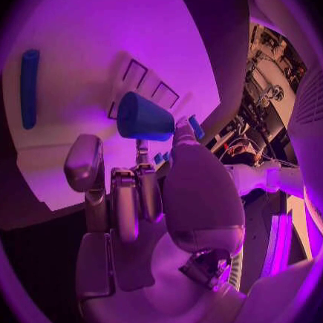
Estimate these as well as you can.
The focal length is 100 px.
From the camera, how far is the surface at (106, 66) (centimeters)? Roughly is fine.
Maybe 7 cm.

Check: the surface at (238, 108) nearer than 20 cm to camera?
No.

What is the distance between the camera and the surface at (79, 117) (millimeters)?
Somewhere near 83 mm.

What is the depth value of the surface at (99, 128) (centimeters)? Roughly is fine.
Looks like 11 cm.

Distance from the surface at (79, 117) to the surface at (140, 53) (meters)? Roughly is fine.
Straight line: 0.08 m.

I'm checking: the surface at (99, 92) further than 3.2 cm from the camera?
Yes.

